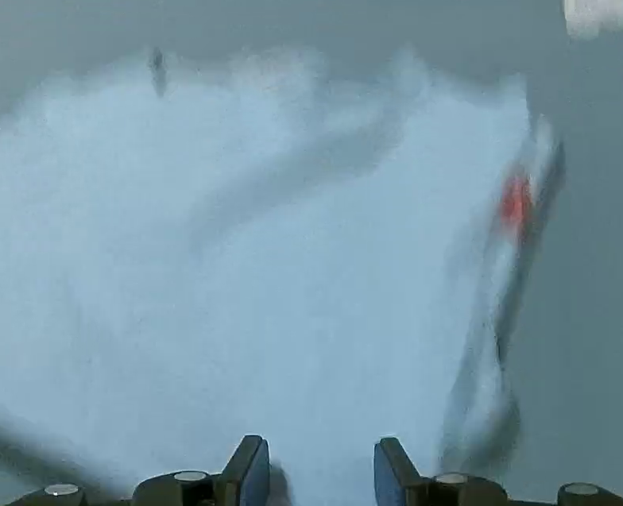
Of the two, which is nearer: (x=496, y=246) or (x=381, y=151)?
(x=496, y=246)

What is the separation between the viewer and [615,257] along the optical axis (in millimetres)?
224

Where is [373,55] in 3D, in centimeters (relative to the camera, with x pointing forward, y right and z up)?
(38.6, 4.1, 13.5)

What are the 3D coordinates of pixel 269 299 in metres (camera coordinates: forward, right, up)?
(0.229, -0.016, -0.018)

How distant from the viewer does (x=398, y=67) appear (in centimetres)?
33.8

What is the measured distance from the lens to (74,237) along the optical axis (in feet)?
0.946

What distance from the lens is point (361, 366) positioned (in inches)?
7.64

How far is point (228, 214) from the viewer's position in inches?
10.89

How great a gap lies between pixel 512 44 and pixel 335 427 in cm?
31.4

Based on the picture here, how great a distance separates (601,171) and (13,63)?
54.9 cm

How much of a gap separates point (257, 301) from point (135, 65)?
303 mm

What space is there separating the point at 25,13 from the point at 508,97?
0.675m

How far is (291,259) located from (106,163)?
158 millimetres

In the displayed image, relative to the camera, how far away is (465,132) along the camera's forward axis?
29.3 centimetres

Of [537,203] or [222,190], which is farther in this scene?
[222,190]

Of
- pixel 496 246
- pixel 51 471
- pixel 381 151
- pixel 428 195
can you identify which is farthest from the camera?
pixel 381 151

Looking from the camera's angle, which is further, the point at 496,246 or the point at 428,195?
the point at 428,195

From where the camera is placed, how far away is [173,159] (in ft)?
1.068

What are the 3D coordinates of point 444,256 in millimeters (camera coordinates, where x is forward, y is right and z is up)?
(228, 52, -1)

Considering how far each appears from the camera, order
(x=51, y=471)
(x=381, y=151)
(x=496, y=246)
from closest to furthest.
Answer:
(x=51, y=471) → (x=496, y=246) → (x=381, y=151)

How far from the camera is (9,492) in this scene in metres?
0.183

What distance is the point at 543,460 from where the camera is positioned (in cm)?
16.7

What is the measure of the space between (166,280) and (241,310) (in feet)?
0.142
